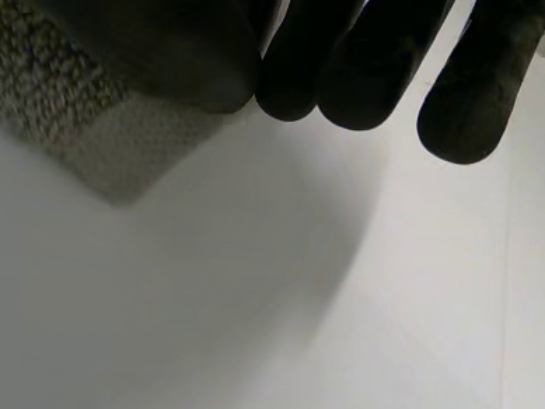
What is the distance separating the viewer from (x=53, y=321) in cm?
10.8

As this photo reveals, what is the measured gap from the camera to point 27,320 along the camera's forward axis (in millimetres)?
106

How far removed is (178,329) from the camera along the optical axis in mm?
123

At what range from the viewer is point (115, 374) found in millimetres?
111

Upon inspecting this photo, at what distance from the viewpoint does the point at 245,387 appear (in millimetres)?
127

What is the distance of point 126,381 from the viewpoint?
112mm

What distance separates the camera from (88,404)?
0.106 metres

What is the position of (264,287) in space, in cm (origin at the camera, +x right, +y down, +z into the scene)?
(-0.2, 2.1, 14.3)

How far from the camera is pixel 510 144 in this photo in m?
0.330

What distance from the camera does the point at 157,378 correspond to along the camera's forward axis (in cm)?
11.6

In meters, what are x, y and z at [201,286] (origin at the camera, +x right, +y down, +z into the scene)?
(-0.017, 0.019, 0.132)
